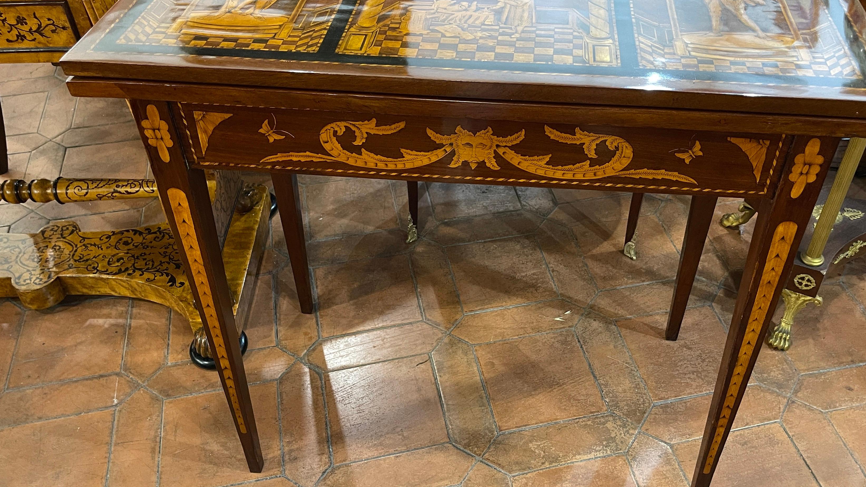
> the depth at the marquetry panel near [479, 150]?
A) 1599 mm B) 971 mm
B
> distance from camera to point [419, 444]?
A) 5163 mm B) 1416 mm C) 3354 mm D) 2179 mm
B
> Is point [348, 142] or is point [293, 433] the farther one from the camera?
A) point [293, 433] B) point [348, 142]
A
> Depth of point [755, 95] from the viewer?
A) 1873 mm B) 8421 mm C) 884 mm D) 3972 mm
C
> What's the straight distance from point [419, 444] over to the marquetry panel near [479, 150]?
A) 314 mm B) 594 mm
B
